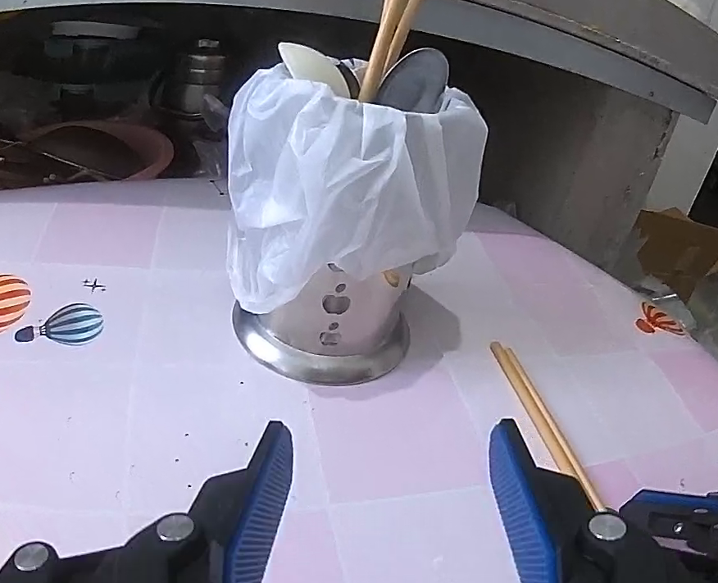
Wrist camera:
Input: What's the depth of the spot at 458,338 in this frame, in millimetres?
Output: 360 mm or so.
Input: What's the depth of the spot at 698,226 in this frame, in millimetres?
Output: 900 mm or so.
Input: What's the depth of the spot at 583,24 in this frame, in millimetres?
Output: 369 mm or so.
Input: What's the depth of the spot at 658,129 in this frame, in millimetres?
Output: 522 mm or so.
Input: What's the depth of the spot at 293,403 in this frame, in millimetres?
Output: 282 mm or so.
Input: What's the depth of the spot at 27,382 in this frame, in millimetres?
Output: 245 mm or so.
